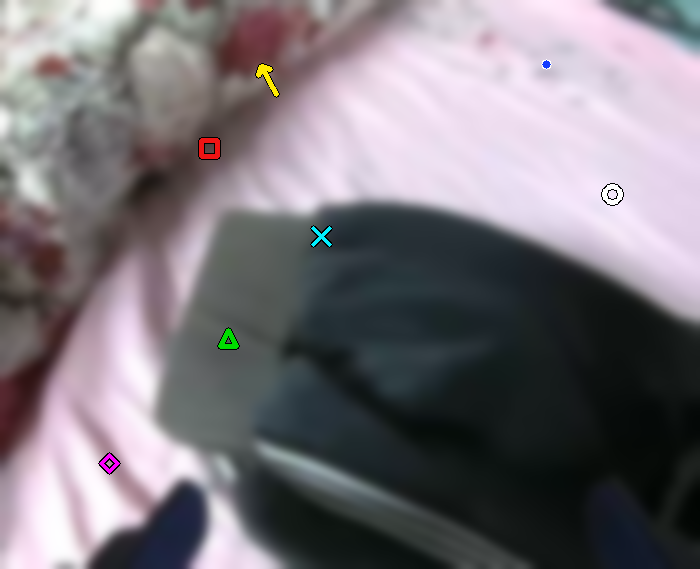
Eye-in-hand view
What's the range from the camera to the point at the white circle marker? 12.7 inches
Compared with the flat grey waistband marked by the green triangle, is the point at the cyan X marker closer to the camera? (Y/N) N
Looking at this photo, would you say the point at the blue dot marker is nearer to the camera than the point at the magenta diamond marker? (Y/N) N
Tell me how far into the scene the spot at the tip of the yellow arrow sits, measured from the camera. 11.7 inches
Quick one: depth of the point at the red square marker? 12.0 inches
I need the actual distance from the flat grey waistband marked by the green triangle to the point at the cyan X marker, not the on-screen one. 2.4 inches
